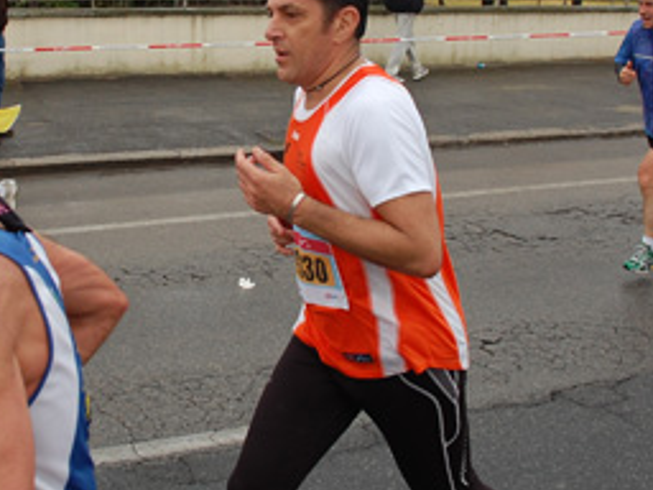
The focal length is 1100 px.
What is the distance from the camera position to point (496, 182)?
32.8 ft

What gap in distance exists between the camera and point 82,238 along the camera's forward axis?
765 centimetres

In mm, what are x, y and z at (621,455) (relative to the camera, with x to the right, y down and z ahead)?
(1162, 829, 4556)

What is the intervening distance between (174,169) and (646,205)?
4.78 metres

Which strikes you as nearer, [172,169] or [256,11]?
[172,169]

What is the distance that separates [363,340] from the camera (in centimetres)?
295

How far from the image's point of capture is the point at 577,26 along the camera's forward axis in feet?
63.0

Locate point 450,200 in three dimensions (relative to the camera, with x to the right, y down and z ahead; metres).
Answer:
(1.01, -0.37, 9.14)

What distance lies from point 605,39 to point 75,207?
516 inches

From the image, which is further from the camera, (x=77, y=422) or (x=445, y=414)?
(x=445, y=414)

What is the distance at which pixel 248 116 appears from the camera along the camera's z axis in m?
12.9

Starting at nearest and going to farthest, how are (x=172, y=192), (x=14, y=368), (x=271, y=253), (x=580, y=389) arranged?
(x=14, y=368) < (x=580, y=389) < (x=271, y=253) < (x=172, y=192)

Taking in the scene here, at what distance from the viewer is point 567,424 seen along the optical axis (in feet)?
15.8

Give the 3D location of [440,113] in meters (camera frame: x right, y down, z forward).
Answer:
(1.37, -1.60, 13.43)

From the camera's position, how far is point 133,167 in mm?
10443

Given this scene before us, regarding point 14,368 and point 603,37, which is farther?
point 603,37

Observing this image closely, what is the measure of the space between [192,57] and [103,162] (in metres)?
6.02

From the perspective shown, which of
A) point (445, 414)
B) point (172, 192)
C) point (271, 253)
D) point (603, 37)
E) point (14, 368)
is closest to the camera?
point (14, 368)

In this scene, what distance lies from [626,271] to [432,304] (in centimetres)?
456

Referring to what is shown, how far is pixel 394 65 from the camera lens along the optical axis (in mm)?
15536

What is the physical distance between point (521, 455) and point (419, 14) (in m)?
13.0

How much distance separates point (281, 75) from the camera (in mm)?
3096

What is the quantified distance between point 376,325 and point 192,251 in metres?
4.54
